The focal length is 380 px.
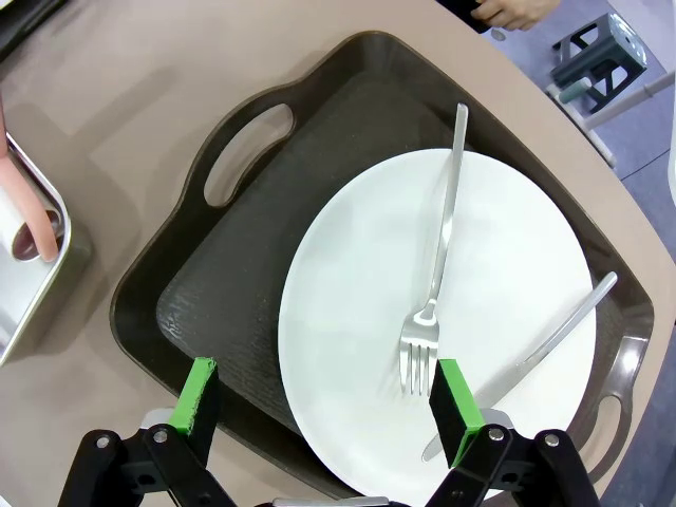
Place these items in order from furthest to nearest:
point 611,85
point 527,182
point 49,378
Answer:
point 611,85, point 527,182, point 49,378

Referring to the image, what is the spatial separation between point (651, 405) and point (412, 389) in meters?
2.003

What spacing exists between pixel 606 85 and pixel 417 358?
6.009 feet

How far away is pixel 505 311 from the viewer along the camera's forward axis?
25.8cm

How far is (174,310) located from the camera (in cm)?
22.4

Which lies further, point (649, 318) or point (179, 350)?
point (649, 318)

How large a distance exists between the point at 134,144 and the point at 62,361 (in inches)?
6.29

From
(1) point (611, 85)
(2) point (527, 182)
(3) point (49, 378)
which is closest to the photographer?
(3) point (49, 378)

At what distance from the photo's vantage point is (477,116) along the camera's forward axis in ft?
0.868

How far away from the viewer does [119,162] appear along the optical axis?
231 mm

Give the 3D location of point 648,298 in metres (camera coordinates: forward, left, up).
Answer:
(0.285, -0.302, -0.037)

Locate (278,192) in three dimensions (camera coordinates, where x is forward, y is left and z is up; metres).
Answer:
(0.249, 0.040, 0.045)

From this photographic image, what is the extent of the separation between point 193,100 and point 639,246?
450mm

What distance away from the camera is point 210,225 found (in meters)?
0.235

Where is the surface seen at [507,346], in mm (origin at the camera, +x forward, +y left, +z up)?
(255, -123, -63)

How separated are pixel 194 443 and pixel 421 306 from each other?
18.2 centimetres

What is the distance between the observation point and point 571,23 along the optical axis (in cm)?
149.8

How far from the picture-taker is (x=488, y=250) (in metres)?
0.260

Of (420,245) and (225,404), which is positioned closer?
(225,404)

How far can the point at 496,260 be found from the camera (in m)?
0.261

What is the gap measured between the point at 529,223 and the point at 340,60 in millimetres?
187

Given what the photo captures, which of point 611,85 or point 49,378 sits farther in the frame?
point 611,85

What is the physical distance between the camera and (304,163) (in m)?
0.256
